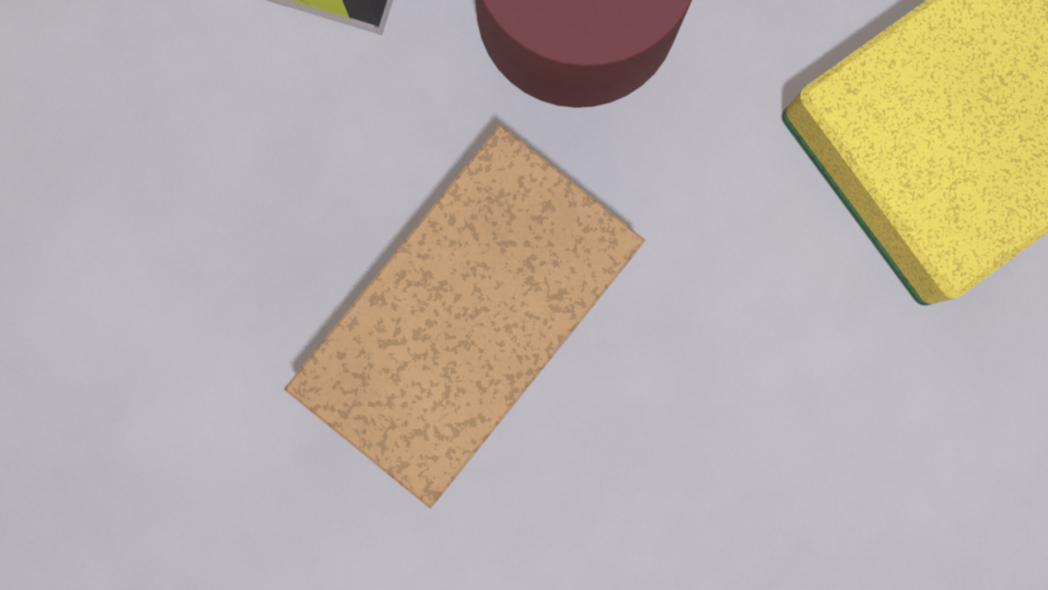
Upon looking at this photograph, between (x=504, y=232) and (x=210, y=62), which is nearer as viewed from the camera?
(x=504, y=232)

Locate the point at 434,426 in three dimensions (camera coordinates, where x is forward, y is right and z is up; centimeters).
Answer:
(38.0, -2.4, -3.5)

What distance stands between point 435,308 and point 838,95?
127mm

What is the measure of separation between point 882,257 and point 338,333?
0.163m

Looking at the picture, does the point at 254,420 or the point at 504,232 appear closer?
the point at 504,232

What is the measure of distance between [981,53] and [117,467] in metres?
0.274

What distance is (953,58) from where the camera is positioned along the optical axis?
395 millimetres

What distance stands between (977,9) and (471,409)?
0.180 m

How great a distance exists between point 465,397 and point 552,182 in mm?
63

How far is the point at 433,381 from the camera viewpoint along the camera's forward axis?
0.381 metres

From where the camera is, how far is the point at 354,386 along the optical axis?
381mm

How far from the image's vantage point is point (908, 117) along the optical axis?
0.394 metres

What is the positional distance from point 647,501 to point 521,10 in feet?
0.480

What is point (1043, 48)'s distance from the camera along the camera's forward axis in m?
0.396

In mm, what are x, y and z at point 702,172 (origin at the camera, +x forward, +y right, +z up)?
(423, 53, 37)

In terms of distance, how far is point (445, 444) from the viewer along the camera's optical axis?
1.245 feet

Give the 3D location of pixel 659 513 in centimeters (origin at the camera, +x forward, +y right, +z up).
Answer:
(41.4, 4.0, -6.4)

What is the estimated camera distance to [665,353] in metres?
0.418

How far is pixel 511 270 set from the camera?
15.10 inches

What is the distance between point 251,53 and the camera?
1.393 ft
